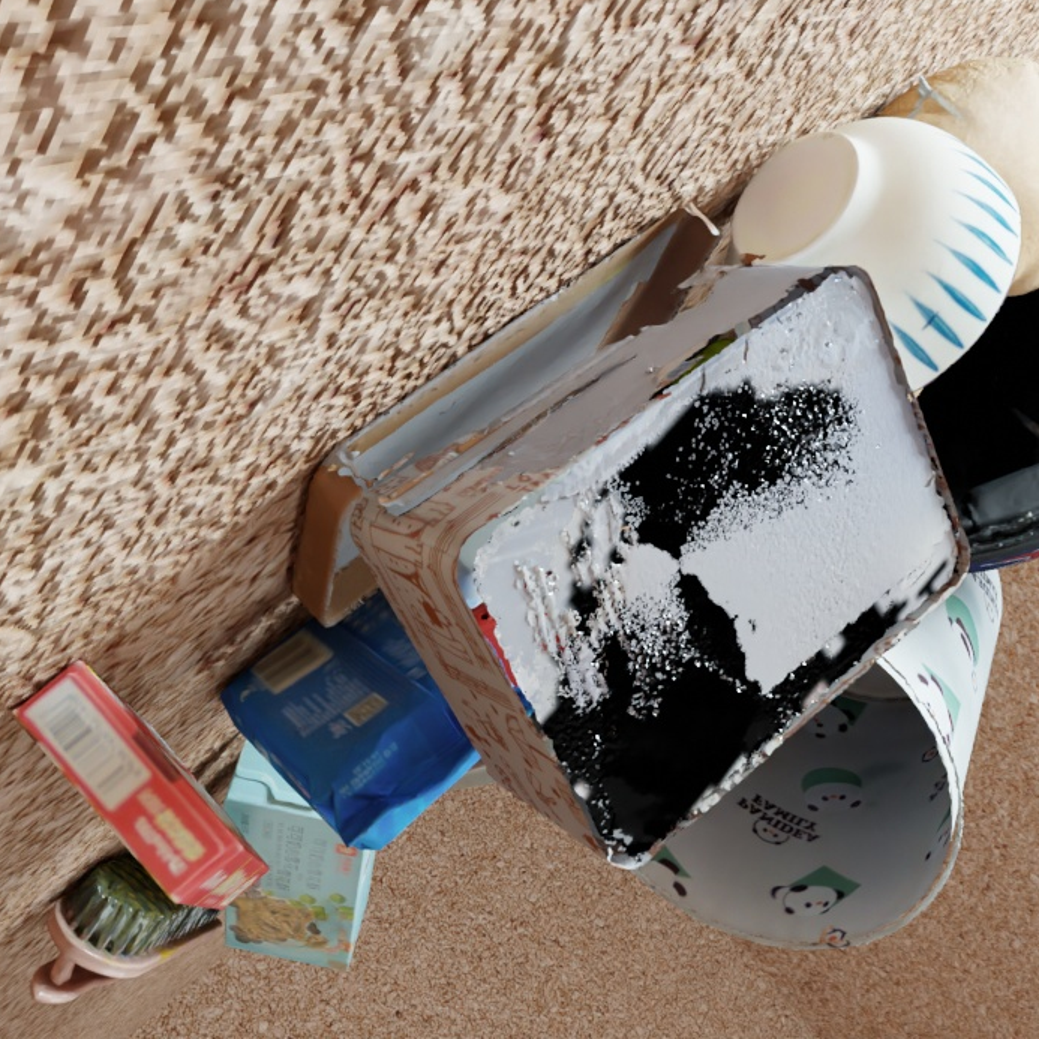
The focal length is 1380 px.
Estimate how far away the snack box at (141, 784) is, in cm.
46.3
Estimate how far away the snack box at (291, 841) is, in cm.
75.6
